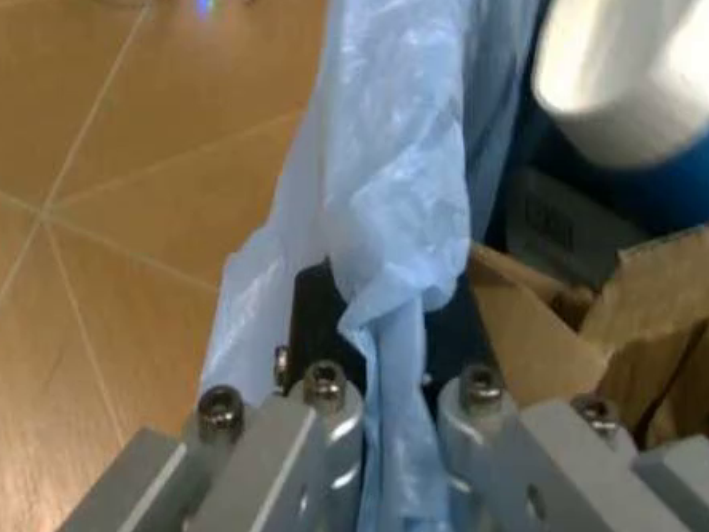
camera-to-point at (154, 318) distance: 333 mm
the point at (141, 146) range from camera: 376 mm
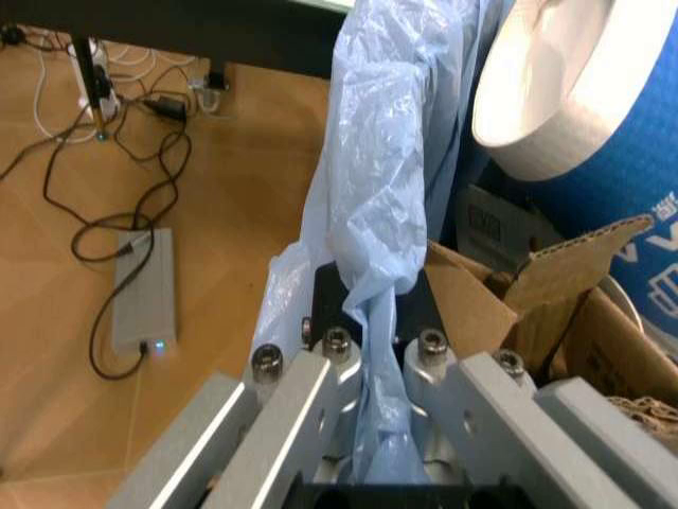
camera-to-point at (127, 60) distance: 1346 mm
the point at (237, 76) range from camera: 1472 mm
